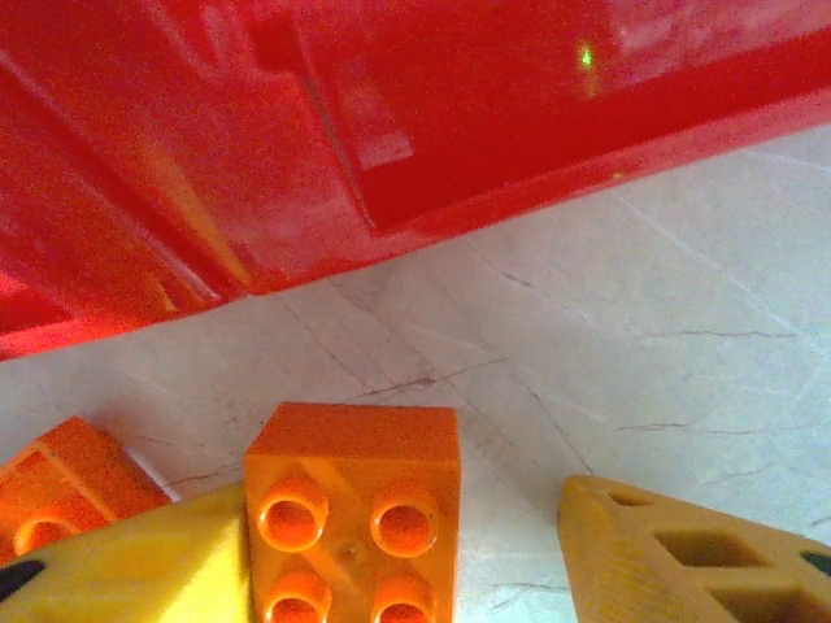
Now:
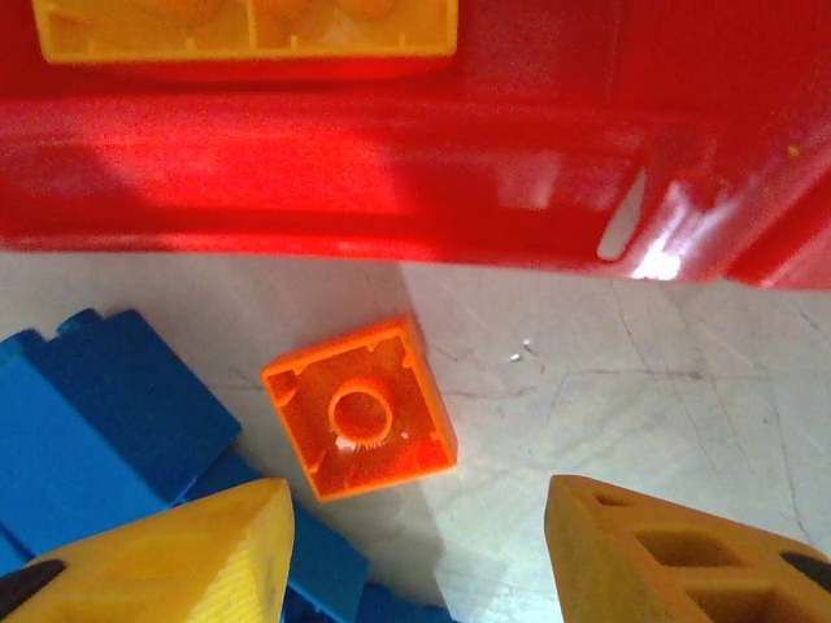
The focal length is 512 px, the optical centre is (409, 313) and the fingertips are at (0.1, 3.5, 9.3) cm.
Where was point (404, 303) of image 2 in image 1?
[87, 400]
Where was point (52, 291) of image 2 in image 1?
out of view
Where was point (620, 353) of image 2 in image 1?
[334, 382]
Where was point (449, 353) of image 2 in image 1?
[161, 440]
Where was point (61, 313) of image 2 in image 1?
out of view
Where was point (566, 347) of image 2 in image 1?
[275, 393]
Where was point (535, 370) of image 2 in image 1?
[255, 429]
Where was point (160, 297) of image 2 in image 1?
out of view
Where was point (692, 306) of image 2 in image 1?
[386, 305]
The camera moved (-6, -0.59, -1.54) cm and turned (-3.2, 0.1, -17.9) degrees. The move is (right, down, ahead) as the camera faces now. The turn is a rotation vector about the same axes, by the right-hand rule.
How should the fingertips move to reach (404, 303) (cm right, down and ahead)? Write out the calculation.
In image 1: (87, 400)
Lens distortion: small
Corrected for the turn = (87, 400) rotated by (3.2, -0.1, 17.9) degrees = (80, 269)
Disparity in x = 80 - 404 = -324 px
Pixels from centre = 80 - 409 = -329 px
Depth = (focal length * move right - pixels from centre * move ahead) / disparity = (512 * (-6) - (-329) * (-1.54)) / (-324) = (-3072 - 506.66) / (-324) = -3578.66 / (-324) = 11.0 cm
Right of the camera = (x - centre x) * depth / focal length = (404 - 409) * 11.0 / 512 = -0.1 cm
Down from the camera = (y - centre y) * depth / focal length = (303 - 313) * 11.0 / 512 = -0.2 cm
Offset = (right, down, depth) - fingertips = (-0.1, -0.2, 11.0) - (0.1, 3.5, 9.3) = (-0.2, -3.7, 1.7) cm
Between the fingers? no
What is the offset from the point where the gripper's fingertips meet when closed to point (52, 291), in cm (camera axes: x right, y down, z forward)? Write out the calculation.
In image 1: out of view, so can't triangulate
Depth by eye: about 11.9 cm
Right of the camera = (x - centre x) * depth / focal length = (52 - 409) * 11.9 / 512 = -8.3 cm
Down from the camera = (y - centre y) * depth / focal length = (291 - 313) * 11.9 / 512 = -0.5 cm
Offset = (right, down, depth) - fingertips = (-8.3, -0.5, 11.9) - (0.1, 3.5, 9.3) = (-8.4, -4.0, 2.6) cm
Between the fingers? no
